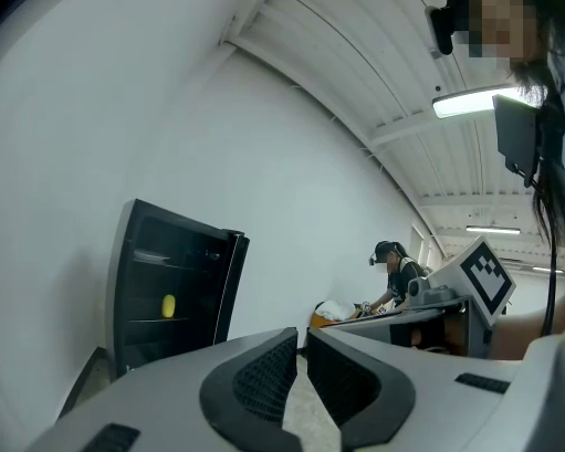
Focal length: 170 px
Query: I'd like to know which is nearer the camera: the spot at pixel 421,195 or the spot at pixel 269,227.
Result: the spot at pixel 269,227
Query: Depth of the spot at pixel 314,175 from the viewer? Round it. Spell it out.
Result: one hundred sixty-six centimetres
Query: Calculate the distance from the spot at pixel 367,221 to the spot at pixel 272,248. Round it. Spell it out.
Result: one hundred thirty-nine centimetres
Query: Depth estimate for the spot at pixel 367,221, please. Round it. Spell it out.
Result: two hundred six centimetres
